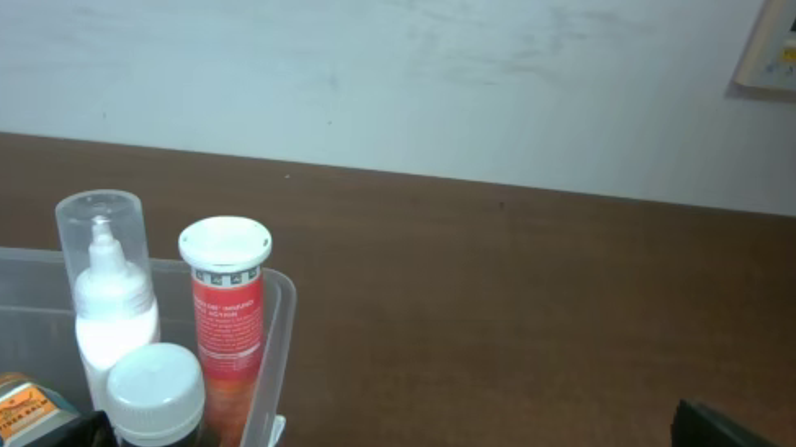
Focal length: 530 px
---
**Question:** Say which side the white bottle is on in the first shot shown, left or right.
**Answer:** left

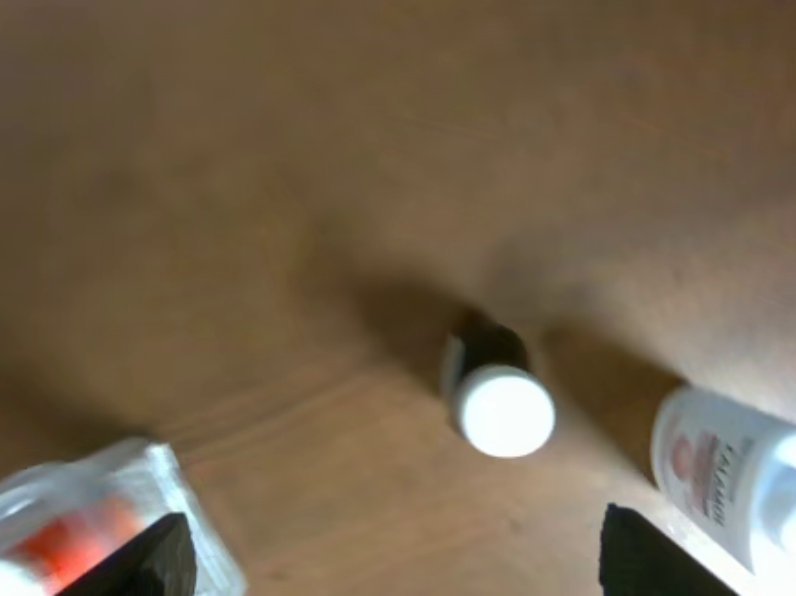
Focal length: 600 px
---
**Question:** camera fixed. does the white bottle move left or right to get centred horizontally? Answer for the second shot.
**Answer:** left

